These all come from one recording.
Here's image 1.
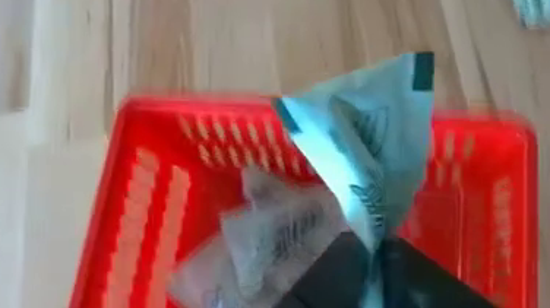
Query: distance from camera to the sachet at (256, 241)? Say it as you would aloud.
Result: eight inches
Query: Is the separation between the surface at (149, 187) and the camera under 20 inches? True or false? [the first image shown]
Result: true
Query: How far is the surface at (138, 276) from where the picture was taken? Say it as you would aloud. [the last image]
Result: eight inches
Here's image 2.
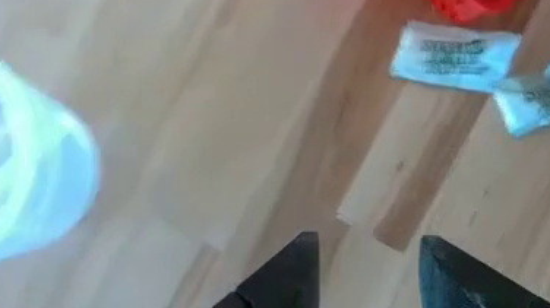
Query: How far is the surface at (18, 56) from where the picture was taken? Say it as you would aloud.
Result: twelve inches
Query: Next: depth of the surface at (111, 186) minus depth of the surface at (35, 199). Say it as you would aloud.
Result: three inches
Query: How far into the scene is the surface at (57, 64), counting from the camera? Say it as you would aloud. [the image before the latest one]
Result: eleven inches
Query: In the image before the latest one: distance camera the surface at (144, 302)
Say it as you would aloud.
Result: eight inches
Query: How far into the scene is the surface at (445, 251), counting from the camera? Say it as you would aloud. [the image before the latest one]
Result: eight inches
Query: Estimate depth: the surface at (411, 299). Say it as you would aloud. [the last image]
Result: ten inches
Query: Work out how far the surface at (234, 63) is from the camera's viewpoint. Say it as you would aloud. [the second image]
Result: eleven inches
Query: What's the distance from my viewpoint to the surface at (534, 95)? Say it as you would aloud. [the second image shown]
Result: ten inches
